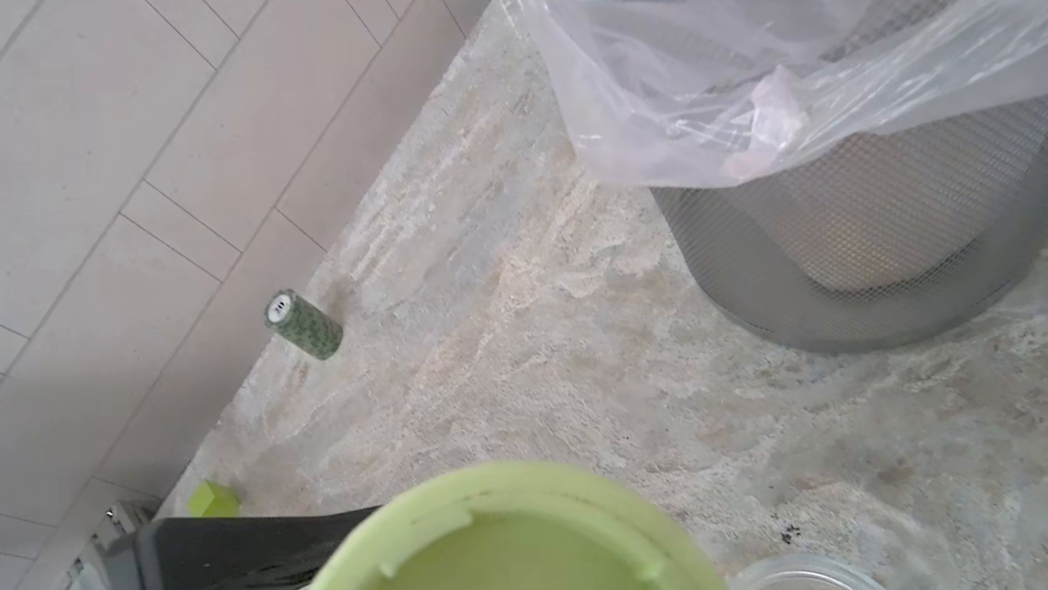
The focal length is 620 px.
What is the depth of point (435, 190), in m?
0.635
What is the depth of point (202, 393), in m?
0.725
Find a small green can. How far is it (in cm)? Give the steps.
Position in the image: (299, 322)
Endpoints: (270, 302), (336, 348)
Apparent size = sqrt((336 - 270)**2 + (348 - 302)**2) = 80 px
Actual size ~ 7.4 cm
Distance from the camera = focal length * actual size / apparent size = 620 * 7.4 / 80 = 57.4 cm
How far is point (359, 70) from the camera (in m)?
0.713
